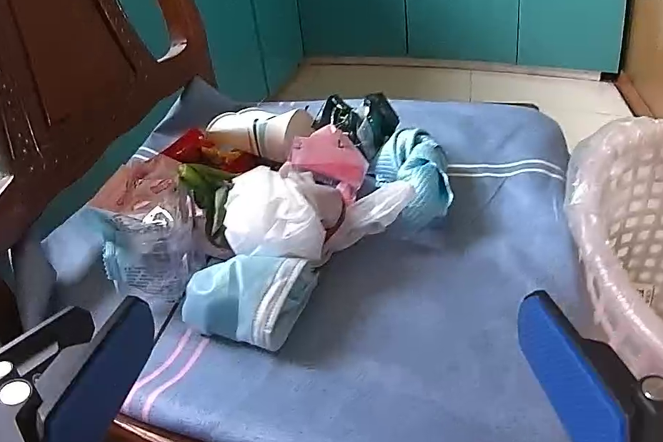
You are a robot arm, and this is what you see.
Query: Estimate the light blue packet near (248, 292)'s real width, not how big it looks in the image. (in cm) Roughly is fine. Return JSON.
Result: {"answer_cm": 7}
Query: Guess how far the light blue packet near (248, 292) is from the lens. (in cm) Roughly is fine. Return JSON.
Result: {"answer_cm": 24}
